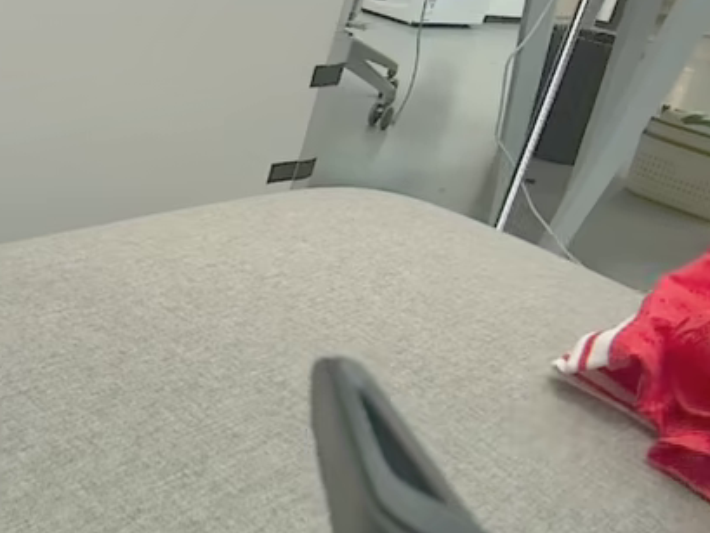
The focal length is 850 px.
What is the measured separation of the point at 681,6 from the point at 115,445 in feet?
3.666

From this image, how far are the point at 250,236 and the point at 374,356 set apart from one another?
137 millimetres

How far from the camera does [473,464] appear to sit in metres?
0.312

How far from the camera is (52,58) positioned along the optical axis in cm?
58.0

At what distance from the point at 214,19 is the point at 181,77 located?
2.00 inches

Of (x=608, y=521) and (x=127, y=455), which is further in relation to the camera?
(x=608, y=521)

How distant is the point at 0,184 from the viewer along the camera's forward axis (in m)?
0.590

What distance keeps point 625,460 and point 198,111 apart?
0.478 m

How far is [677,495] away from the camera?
1.119 feet

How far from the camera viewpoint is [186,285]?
38.4 cm

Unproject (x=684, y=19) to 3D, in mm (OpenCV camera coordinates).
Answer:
(393, -302, 1213)

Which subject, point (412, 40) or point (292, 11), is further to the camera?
point (412, 40)

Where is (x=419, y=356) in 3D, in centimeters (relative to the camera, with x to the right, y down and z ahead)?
(2.6, 3.8, 37.8)

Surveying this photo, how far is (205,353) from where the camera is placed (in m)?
0.325

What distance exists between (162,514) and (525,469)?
0.462ft

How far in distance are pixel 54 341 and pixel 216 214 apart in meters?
0.216

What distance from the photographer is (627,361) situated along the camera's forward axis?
15.04 inches

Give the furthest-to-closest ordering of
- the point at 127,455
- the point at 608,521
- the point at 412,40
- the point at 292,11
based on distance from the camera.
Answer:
the point at 412,40 → the point at 292,11 → the point at 608,521 → the point at 127,455

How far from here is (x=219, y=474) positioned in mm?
257

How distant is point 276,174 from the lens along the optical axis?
0.843 metres

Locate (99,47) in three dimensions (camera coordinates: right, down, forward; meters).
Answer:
(-0.183, -0.162, 0.608)

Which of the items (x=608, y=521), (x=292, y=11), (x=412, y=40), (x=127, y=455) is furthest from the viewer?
(x=412, y=40)

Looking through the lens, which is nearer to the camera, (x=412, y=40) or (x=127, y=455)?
(x=127, y=455)
